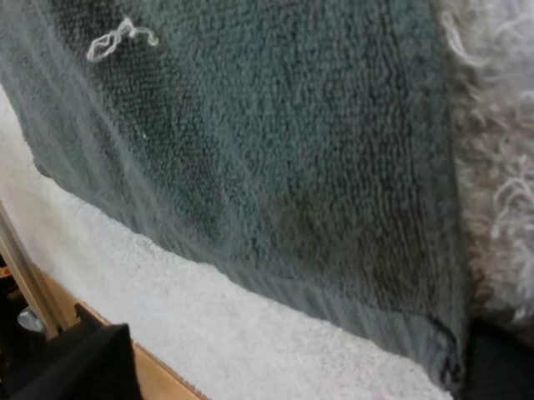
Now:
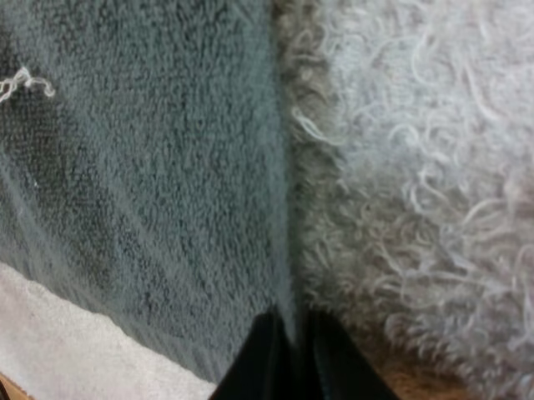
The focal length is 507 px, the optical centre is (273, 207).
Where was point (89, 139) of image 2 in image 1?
[194, 87]
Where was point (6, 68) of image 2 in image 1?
[109, 21]
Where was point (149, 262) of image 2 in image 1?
[254, 209]
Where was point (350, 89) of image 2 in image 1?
[490, 5]
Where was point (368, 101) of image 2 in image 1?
[513, 16]
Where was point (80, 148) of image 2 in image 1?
[185, 97]
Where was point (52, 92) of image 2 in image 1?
[156, 41]
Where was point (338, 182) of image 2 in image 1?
[472, 113]
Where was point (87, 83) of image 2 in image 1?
[192, 26]
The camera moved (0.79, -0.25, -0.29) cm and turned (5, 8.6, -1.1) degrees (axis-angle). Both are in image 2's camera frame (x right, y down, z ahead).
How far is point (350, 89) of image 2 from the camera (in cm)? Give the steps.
In image 1: (490, 5)
Lens distortion: small
Corrected for the turn = (490, 5) rotated by (-5, -8.6, 1.1) degrees = (403, 66)
Parallax in x = 403 − 350 = 53 px
Pixels from centre = 403 − 273 = 130 px
Depth = (focal length × move right − pixels from centre × move ahead) ÷ parallax = (507 × 0.79 − 130 × (-0.29)) ÷ 53 = (400.53 − (-37.7)) ÷ 53 = 438.23 ÷ 53 = 8.3 cm
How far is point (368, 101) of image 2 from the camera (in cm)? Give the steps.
In image 1: (513, 16)
Lens distortion: small
Corrected for the turn = (513, 16) rotated by (-5, -8.6, 1.1) degrees = (423, 78)
Parallax in x = 423 − 368 = 55 px
Pixels from centre = 423 − 273 = 150 px
Depth = (focal length × move right − pixels from centre × move ahead) ÷ parallax = (507 × 0.79 − 150 × (-0.29)) ÷ 55 = (400.53 − (-43.5)) ÷ 55 = 444.03 ÷ 55 = 8.1 cm
